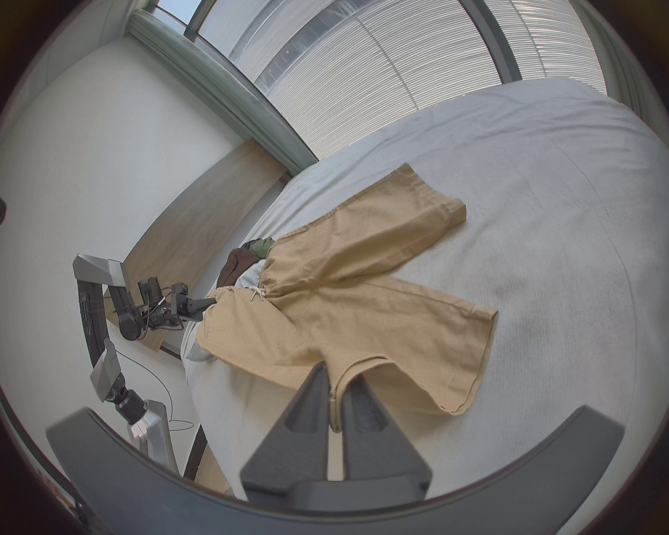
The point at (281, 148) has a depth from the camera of 116.0 cm.
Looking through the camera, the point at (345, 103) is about 89.1 cm away.
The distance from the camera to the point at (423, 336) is 16.5 cm.
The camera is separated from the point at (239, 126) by 105.2 cm.
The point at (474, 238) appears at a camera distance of 18.3 cm.
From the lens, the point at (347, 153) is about 84.3 cm away.
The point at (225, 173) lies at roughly 100.0 cm from the camera.
